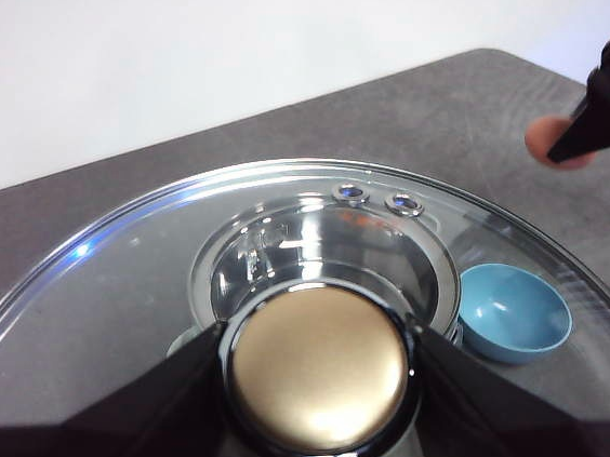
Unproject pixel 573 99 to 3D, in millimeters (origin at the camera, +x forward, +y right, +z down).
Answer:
(950, 523, -251)

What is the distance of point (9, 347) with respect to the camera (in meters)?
0.178

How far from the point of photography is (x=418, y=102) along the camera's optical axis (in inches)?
38.06

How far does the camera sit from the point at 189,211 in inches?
8.03

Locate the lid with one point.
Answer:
(127, 286)

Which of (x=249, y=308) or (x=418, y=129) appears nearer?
(x=249, y=308)

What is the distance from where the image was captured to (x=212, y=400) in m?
0.115

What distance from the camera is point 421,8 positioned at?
101.3 centimetres

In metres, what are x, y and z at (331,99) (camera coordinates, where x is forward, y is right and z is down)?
(0.987, 0.053, -0.259)

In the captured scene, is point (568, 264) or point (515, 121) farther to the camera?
point (515, 121)

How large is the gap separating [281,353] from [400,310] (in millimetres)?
105

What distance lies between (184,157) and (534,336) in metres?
0.606

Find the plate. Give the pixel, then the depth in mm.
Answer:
(514, 313), 531 mm

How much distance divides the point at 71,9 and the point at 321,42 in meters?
0.435

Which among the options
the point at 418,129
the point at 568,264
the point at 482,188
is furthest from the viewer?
the point at 418,129

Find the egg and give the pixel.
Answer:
[541,136]

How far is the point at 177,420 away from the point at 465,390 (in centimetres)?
5.5

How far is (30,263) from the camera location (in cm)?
66.0

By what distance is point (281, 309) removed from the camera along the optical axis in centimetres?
11.1

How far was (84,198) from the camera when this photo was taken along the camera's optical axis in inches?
30.03
